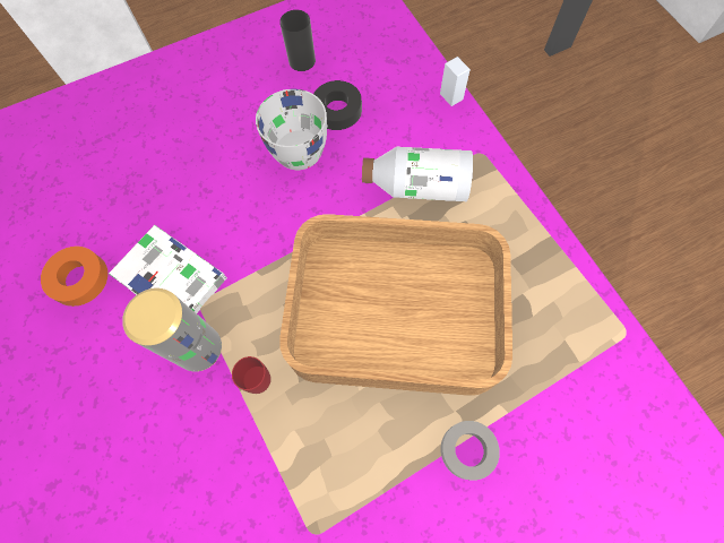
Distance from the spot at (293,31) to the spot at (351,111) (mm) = 147
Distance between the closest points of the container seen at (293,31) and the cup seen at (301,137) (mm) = 89
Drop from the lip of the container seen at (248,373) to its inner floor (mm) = 39
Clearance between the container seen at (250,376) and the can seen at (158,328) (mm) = 33
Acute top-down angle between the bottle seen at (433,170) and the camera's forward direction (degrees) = 81
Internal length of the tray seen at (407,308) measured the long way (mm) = 220
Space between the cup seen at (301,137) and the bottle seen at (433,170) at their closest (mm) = 54
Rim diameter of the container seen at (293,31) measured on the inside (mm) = 37
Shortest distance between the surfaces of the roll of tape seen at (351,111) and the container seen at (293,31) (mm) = 49
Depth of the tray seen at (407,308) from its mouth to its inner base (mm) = 46
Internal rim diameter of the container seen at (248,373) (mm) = 32
